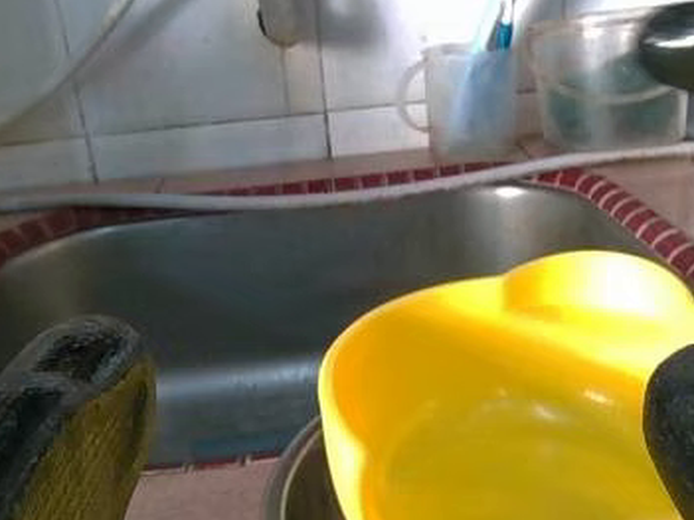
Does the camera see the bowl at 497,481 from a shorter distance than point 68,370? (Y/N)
N.
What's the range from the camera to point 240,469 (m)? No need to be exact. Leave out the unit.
0.27
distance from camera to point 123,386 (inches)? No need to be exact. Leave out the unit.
4
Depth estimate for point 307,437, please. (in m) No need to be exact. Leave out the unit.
0.23
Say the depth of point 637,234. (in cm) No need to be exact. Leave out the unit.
46
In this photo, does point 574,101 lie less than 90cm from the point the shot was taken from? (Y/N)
Y.
